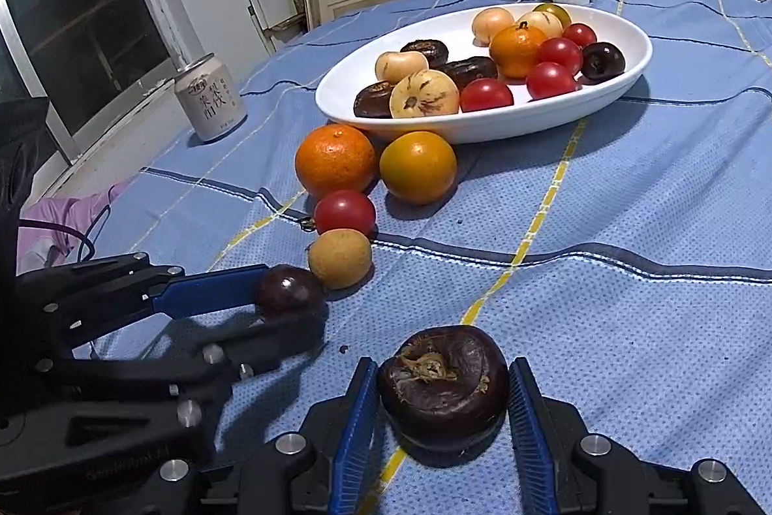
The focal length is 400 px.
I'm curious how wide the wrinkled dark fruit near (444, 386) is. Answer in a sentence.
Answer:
My estimate is 0.038 m.
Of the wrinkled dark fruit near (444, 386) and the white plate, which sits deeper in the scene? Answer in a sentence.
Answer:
That would be the white plate.
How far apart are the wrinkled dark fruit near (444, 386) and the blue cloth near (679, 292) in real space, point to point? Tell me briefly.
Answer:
Best guess: 0.099 m.
